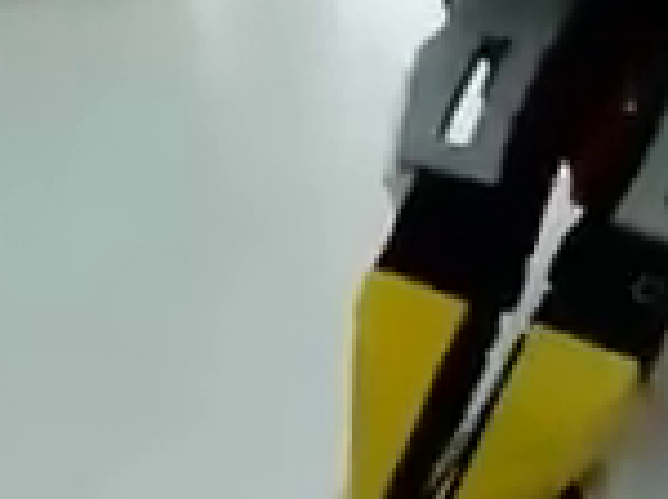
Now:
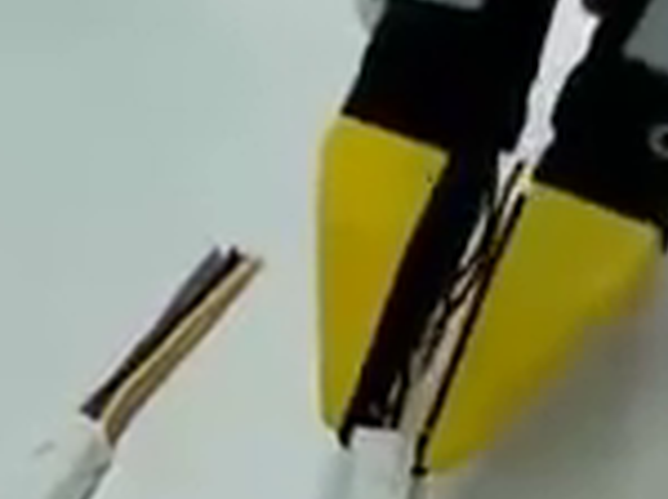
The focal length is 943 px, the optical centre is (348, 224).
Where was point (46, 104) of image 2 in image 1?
[111, 220]
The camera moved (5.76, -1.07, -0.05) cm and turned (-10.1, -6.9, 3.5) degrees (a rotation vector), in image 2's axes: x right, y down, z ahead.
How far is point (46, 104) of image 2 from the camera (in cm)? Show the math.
Match in image 1: (111, 220)
Lens distortion: too large to triangulate
Depth by eye ≈ 29.7 cm
